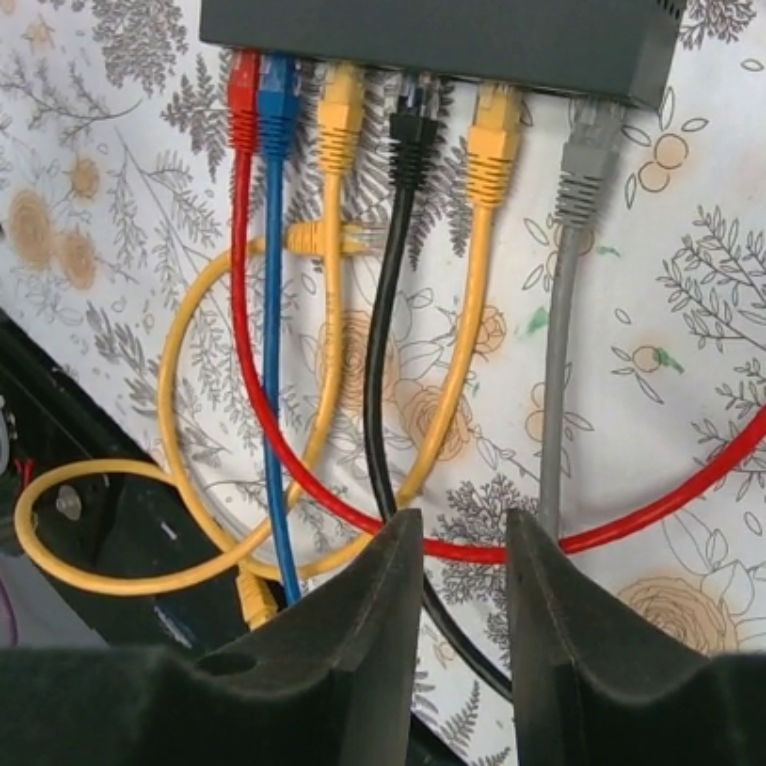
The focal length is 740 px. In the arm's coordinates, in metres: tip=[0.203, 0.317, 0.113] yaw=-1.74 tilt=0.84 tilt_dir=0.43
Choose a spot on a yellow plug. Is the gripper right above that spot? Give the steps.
Yellow plug: at (303, 236)
Spot straight below the gripper: (630, 439)
Offset right in the picture ~ -0.121 m
Offset up in the picture ~ 0.063 m
Picture right, in the arm's axes = (cos(yaw), sin(yaw)) = (cos(-1.74), sin(-1.74)) = (-0.168, -0.986)
Picture up, in the arm's axes = (-sin(yaw), cos(yaw)) = (0.986, -0.168)
Move = offset right * picture right + offset up * picture up = -0.121 * (-0.168, -0.986) + 0.063 * (0.986, -0.168) = (0.082, 0.109) m
Goal = tip + move = (0.203, 0.317) + (0.082, 0.109) = (0.285, 0.426) m
Distance to move = sqrt(0.082**2 + 0.109**2) = 0.136 m
Lined up (within 0.02 m)? 0.136 >= 0.02, so no
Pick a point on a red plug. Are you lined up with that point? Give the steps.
Red plug: at (245, 74)
Spot straight below the gripper: (630, 439)
Offset right in the picture ~ -0.137 m
Offset up in the picture ~ 0.119 m
Picture right, in the arm's axes = (cos(yaw), sin(yaw)) = (cos(-1.74), sin(-1.74)) = (-0.168, -0.986)
Picture up, in the arm's axes = (-sin(yaw), cos(yaw)) = (0.986, -0.168)
Move = offset right * picture right + offset up * picture up = -0.137 * (-0.168, -0.986) + 0.119 * (0.986, -0.168) = (0.140, 0.115) m
Goal = tip + move = (0.203, 0.317) + (0.140, 0.115) = (0.343, 0.432) m
Distance to move = sqrt(0.140**2 + 0.115**2) = 0.181 m
Lined up (within 0.02 m)? 0.181 >= 0.02, so no
